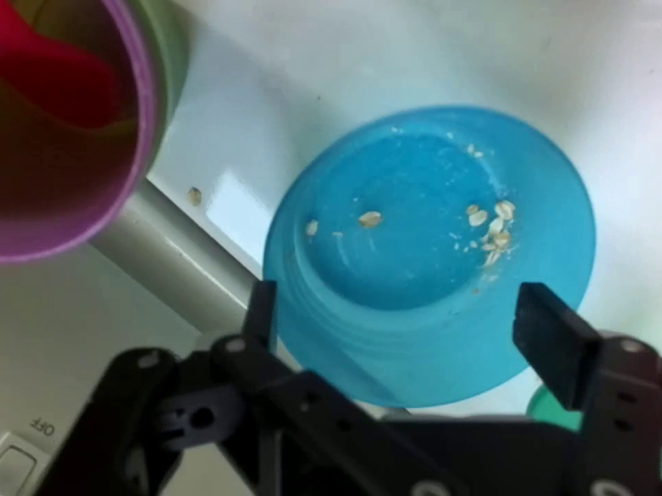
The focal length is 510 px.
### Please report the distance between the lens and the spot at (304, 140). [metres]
0.208 m.

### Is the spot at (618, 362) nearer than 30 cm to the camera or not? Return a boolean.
True

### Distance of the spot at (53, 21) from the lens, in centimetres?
18.0 cm.

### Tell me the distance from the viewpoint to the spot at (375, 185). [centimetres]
21.3 cm.

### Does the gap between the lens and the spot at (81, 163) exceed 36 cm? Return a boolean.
False

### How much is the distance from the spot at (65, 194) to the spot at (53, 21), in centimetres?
8.3 cm.

